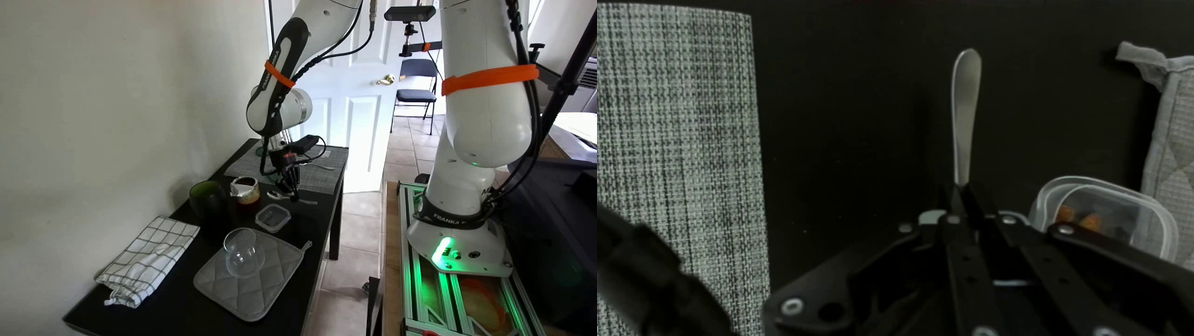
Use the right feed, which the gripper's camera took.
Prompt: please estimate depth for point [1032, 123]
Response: 21 centimetres

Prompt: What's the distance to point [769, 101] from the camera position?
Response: 18 centimetres

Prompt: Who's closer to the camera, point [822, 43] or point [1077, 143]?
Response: point [822, 43]

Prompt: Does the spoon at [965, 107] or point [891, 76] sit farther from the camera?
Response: point [891, 76]

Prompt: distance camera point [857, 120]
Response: 19 centimetres

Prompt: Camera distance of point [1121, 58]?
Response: 22 centimetres

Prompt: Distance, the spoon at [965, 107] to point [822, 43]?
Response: 9 centimetres

